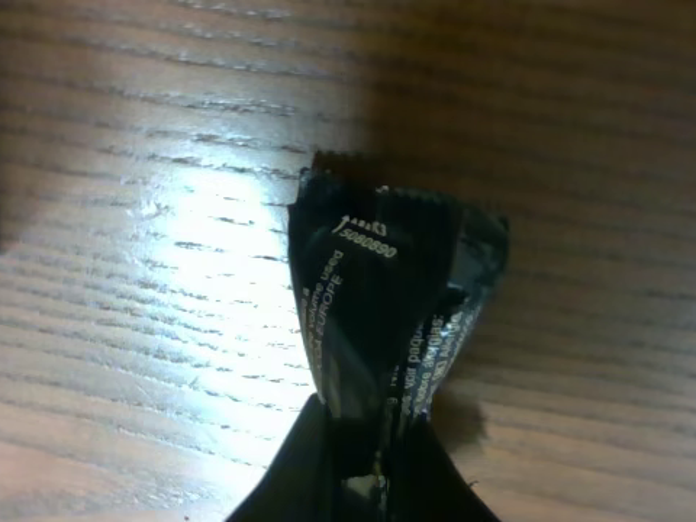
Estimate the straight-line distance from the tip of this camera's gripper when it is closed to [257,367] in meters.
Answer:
0.025

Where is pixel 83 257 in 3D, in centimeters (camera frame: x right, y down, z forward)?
(-5.1, -0.1, 9.2)

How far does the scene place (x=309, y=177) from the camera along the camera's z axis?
0.255 feet

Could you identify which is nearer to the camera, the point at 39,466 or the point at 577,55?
the point at 577,55

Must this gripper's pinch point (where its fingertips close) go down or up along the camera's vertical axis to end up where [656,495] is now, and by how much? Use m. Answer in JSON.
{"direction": "down", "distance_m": 0.020}

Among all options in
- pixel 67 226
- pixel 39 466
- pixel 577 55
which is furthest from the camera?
pixel 39 466

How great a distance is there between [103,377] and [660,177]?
117 millimetres

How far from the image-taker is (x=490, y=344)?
0.302 feet

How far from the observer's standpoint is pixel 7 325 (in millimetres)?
102

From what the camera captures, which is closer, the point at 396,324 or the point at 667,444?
the point at 396,324

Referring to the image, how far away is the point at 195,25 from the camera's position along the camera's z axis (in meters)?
0.072

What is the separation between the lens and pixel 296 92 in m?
0.075

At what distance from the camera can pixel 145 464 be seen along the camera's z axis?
0.118 m

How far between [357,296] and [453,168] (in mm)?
27

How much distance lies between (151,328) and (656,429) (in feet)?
0.356

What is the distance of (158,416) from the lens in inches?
4.32

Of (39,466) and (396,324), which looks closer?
(396,324)

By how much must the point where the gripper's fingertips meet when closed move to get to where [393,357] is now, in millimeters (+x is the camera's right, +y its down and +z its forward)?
(5, -20, -24)

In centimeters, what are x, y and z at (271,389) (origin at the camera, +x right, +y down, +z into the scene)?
(-1.6, 2.8, 10.3)

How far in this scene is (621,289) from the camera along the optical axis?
0.276 ft

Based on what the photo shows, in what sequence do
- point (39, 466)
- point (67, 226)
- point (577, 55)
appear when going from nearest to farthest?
point (577, 55)
point (67, 226)
point (39, 466)

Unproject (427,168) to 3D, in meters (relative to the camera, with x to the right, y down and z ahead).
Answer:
(0.013, -0.015, 0.078)

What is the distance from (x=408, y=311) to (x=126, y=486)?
9.8cm

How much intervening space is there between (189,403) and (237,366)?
0.017m

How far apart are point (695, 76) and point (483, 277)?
4.3 centimetres

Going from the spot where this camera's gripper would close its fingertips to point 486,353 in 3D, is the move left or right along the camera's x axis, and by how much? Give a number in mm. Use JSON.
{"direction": "right", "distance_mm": 25}

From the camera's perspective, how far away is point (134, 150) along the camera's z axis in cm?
8.2
